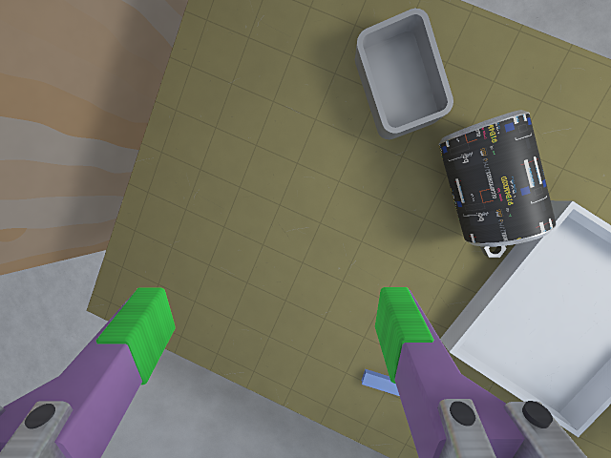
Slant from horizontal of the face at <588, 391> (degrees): 89
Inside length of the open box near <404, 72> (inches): 4
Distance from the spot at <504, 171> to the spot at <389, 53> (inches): 7
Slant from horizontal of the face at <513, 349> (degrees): 0
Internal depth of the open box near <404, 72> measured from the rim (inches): 1
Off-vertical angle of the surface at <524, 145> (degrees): 70
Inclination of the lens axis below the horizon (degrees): 81
